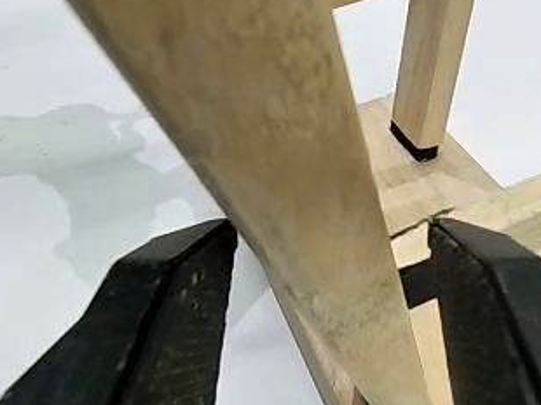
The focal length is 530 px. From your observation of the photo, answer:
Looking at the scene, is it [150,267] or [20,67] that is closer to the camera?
[150,267]

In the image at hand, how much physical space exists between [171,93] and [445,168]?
10.92 inches

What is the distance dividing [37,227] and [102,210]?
0.040 meters

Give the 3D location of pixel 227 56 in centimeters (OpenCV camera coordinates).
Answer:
(-0.5, -1.7, 6.2)

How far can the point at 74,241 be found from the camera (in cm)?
34.6

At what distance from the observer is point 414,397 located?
0.173 metres

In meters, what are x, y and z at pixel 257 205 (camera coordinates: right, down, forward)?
(-0.002, 0.000, 0.078)

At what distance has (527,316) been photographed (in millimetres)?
61

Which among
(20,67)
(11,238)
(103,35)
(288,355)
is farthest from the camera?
(20,67)

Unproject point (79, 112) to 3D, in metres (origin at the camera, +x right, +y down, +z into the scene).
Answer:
(-0.147, -0.070, 0.438)

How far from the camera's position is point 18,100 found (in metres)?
0.460

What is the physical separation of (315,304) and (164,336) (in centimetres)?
4.0

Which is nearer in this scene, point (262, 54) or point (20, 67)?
point (262, 54)

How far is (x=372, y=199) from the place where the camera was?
0.088 meters

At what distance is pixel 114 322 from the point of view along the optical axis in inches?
2.69

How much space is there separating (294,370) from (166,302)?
20.3 centimetres

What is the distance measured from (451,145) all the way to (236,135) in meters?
0.284

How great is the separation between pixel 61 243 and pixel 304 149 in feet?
0.999

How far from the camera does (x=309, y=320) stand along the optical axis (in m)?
0.111

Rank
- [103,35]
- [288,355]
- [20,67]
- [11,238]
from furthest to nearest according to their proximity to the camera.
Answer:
[20,67] > [11,238] > [288,355] > [103,35]

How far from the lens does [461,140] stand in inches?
13.95

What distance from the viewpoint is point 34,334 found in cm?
30.3
